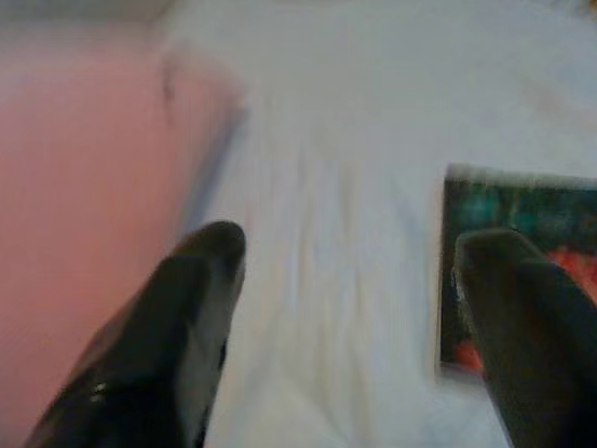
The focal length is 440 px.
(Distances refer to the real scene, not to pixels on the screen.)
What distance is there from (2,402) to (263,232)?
0.696 ft

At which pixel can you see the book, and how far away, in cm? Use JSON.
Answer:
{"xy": [581, 229], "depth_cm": 32.7}

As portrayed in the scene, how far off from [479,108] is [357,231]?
26.4 cm

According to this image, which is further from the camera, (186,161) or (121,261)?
(186,161)

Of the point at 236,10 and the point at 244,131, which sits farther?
the point at 236,10

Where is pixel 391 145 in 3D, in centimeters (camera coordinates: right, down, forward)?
(9.8, -8.3, 45.7)

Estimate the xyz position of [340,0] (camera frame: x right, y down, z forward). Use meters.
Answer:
(0.089, -0.469, 0.903)

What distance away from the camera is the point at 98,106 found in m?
0.311

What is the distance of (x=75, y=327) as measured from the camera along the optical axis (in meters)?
0.208

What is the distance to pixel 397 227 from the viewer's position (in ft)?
1.174

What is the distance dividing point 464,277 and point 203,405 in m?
0.060

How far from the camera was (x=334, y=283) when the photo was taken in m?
0.318

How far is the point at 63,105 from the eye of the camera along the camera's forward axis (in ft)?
0.997

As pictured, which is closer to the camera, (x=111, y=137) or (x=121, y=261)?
(x=121, y=261)

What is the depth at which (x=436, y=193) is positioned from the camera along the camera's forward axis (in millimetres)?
386

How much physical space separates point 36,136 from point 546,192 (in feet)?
1.269

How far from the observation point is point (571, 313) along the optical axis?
2.47 inches

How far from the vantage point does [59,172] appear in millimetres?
259
